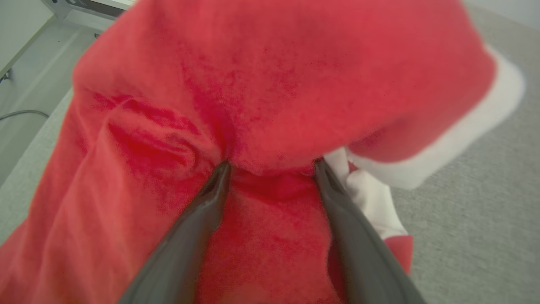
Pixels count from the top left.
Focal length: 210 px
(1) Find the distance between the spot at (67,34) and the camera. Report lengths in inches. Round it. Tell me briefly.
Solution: The spot at (67,34) appears at a camera distance of 23 inches.
